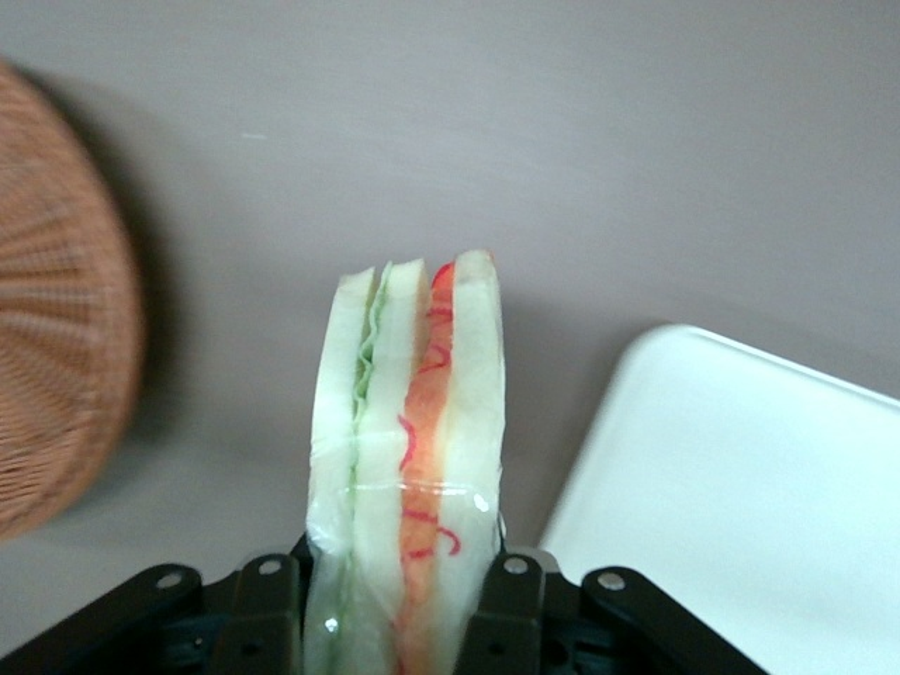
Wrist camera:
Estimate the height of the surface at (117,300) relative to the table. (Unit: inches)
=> Its height is 2.1 inches.
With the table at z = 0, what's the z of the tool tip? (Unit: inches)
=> The drop is 6.7 inches.
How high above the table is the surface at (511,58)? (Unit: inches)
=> It's 0.0 inches up.
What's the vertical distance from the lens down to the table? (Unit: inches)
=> The camera is at 12.5 inches.
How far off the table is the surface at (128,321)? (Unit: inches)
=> Its height is 2.1 inches.
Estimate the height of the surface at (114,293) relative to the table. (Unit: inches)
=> It's 2.1 inches up.
